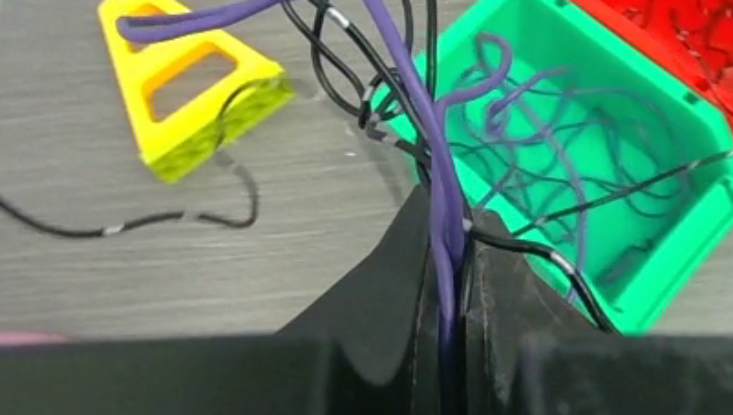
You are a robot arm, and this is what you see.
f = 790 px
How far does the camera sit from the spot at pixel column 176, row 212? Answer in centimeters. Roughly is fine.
50 centimeters
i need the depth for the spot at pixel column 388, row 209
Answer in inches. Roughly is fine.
19 inches
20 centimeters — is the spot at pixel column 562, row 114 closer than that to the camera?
no
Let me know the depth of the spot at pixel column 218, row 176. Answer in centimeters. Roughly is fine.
50 centimeters
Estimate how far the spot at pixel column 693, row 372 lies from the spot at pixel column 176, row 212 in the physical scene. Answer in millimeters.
477 millimeters
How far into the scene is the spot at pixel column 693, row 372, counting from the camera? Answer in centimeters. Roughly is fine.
4 centimeters
